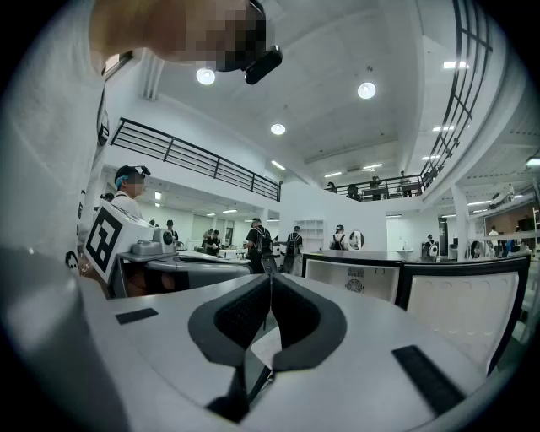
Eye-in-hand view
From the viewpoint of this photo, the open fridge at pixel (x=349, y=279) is 57 cm away.
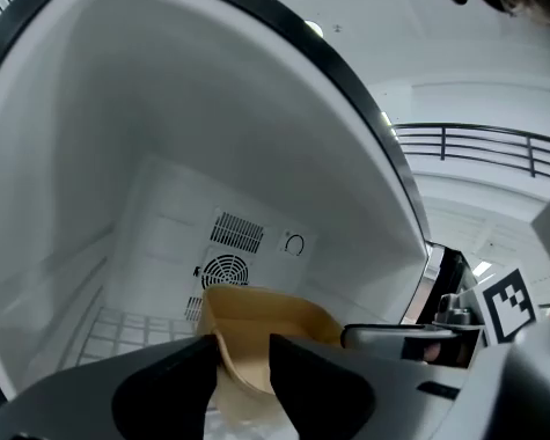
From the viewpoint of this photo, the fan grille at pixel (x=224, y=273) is 25 cm away.
